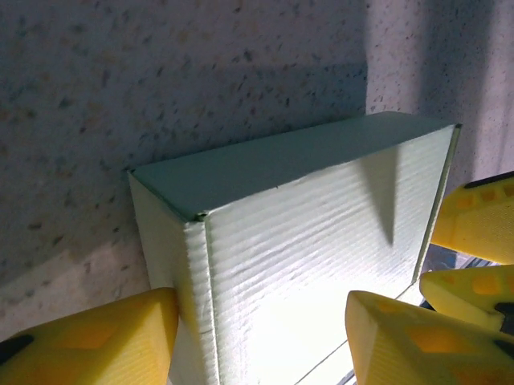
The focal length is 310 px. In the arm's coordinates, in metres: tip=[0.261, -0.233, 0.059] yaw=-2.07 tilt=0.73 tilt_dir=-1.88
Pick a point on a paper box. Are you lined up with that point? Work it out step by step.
Paper box: at (305, 241)
Spot straight below the gripper: (255, 302)
Error right in the picture ~ 0.021 m
Error up in the picture ~ 0.015 m
Picture right, in the arm's axes = (cos(yaw), sin(yaw)) = (cos(-2.07), sin(-2.07)) = (-0.479, -0.878)
Picture up, in the arm's axes = (-sin(yaw), cos(yaw)) = (0.878, -0.479)
Move = error right * picture right + error up * picture up = 0.021 * (-0.479, -0.878) + 0.015 * (0.878, -0.479) = (0.003, -0.026) m
Target = tip + move = (0.261, -0.233) + (0.003, -0.026) = (0.264, -0.259) m
Distance to move = sqrt(0.003**2 + (-0.026)**2) = 0.026 m
Lined up (within 0.02 m)? 0.026 >= 0.02, so no
